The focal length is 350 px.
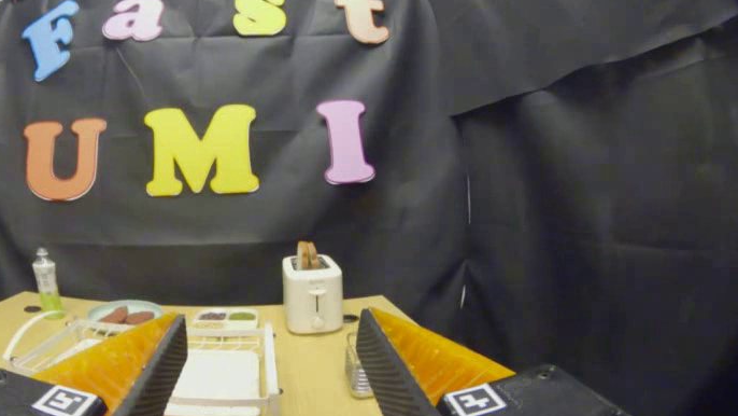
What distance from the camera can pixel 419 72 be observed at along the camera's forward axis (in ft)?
3.770

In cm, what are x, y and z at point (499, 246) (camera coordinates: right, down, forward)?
(40.7, 13.6, 100.4)

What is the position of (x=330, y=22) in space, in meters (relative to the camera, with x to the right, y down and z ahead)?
(-0.095, -0.751, 1.065)

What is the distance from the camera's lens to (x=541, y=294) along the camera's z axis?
2.671 ft

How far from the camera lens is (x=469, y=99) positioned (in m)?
1.078

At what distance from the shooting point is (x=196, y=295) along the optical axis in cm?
91.8

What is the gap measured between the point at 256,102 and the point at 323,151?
10.75 inches

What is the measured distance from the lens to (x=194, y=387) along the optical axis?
41.6cm

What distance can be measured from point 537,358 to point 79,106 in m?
1.628

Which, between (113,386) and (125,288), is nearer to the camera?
(113,386)

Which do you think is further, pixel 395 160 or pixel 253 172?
pixel 395 160

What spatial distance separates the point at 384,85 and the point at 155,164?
0.793 meters

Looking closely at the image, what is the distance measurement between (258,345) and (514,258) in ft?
2.377

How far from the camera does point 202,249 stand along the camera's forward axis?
3.048 feet

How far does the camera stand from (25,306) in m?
0.559

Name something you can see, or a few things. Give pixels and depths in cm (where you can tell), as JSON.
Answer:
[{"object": "small wire basket", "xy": [357, 366]}, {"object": "white wire dish rack", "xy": [222, 377]}, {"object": "white toaster", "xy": [312, 293], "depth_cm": 70.0}]

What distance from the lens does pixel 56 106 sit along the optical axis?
73.3 cm
